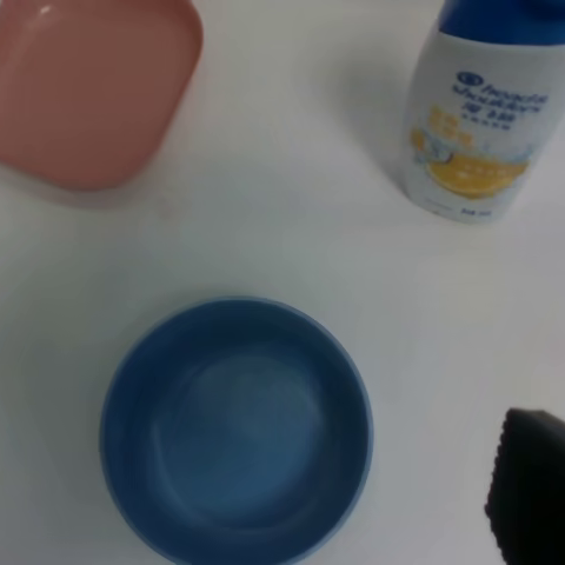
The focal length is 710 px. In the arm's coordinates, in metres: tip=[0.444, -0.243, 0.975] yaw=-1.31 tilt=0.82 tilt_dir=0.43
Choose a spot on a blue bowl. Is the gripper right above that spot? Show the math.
Blue bowl: at (237, 430)
Going straight down, the gripper lands at: (269, 541)
Gap right in the image ≈ -0.014 m
Gap up in the image ≈ 0.050 m
Image right, in the arm's axes = (cos(yaw), sin(yaw)) = (cos(-1.31), sin(-1.31)) = (0.258, -0.966)
Image up, in the arm's axes = (-sin(yaw), cos(yaw)) = (0.966, 0.258)
Move = gap right · image right + gap up · image up = -0.014 · (0.258, -0.966) + 0.050 · (0.966, 0.258) = (0.045, 0.026) m
New position = tip + move = (0.444, -0.243) + (0.045, 0.026) = (0.489, -0.217) m
Length of the move = √(0.045² + 0.026²) = 0.052 m
Lined up (within 0.02 m)? 0.052 ≥ 0.02, so no
